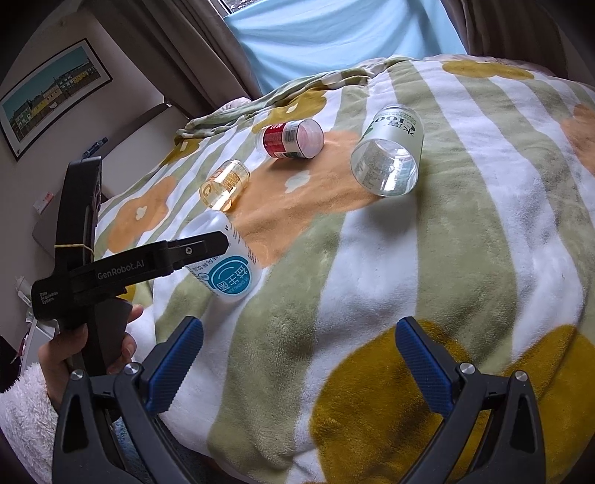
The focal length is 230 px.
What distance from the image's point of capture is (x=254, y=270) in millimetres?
218

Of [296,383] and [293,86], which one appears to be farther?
[293,86]

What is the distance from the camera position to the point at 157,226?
0.51m

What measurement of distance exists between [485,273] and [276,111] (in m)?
0.70

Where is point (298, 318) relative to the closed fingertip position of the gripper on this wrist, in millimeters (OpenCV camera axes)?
(0, 10, 33)

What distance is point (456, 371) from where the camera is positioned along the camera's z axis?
62 millimetres

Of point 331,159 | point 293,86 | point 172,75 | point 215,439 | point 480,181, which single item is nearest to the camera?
point 215,439

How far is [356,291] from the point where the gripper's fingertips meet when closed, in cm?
4.8

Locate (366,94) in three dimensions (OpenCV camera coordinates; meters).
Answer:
(0.163, -0.375, 0.424)

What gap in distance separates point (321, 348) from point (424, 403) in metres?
0.08

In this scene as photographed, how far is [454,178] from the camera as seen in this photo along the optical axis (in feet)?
0.56

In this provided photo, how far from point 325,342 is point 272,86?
132.8 cm

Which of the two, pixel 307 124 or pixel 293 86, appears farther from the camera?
pixel 293 86

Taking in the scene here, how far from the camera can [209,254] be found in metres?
0.16

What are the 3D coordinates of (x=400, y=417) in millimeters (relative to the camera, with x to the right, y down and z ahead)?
(59, 93, 96)

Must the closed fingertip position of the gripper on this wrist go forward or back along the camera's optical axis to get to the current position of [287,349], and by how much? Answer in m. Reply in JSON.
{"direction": "forward", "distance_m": 0.028}

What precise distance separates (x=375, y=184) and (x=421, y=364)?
16.7 cm

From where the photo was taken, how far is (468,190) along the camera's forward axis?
15.6 centimetres

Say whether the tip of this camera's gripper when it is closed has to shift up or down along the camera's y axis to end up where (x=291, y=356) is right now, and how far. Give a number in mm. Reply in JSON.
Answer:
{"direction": "down", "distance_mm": 38}

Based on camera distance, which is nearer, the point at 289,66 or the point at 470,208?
the point at 470,208

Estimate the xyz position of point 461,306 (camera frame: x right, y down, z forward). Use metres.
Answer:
(0.099, 0.032, 0.109)

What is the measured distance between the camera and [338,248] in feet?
0.63

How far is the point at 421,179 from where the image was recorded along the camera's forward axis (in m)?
0.19

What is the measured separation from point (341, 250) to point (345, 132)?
26.3cm

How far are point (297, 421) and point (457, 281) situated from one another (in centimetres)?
14.4

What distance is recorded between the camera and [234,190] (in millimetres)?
349

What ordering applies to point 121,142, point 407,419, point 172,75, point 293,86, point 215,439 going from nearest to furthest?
point 407,419, point 215,439, point 293,86, point 121,142, point 172,75
